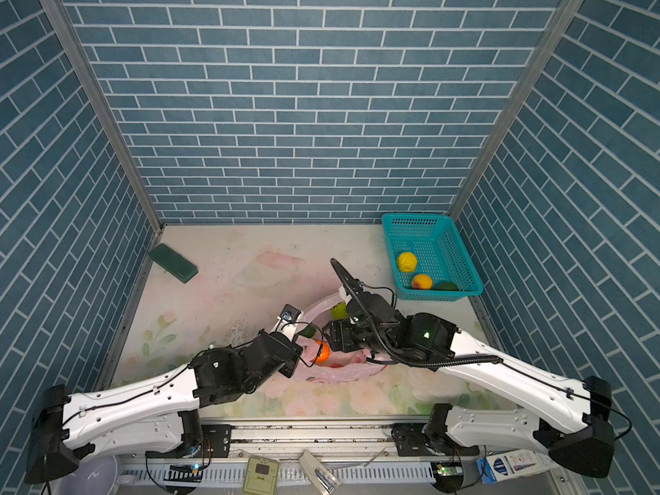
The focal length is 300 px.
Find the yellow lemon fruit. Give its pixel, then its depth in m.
(407, 261), 1.054 m
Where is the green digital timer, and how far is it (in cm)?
(262, 475), 69.1 cm
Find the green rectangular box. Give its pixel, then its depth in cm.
(182, 269), 110.1 cm
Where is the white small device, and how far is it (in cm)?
(321, 477), 68.8 cm
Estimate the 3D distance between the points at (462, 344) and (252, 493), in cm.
56.7
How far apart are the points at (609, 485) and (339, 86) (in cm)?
112.1
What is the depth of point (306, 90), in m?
0.871
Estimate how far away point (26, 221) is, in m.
0.650
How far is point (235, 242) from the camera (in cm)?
119.3
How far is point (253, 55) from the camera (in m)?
0.807
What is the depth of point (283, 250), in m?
1.166
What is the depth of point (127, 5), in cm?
72.7
